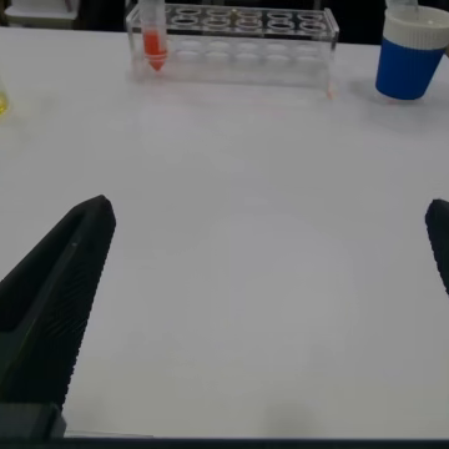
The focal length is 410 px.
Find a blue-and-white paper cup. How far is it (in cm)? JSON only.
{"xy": [419, 30], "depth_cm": 41.5}
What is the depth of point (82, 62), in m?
0.539
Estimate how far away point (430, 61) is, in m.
0.441
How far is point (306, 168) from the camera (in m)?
0.382
